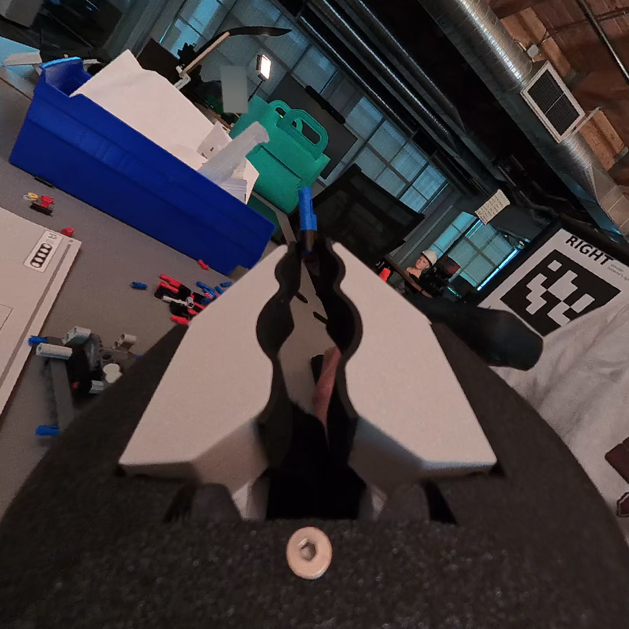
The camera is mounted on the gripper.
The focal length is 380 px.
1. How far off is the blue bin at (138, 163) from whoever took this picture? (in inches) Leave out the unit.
15.7
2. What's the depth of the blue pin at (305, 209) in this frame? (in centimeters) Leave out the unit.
13.3
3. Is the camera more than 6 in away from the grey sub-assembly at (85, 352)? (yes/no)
Yes.
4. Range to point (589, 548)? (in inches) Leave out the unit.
2.2
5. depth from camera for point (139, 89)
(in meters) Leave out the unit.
0.506
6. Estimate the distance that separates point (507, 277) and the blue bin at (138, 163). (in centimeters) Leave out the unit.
76.8
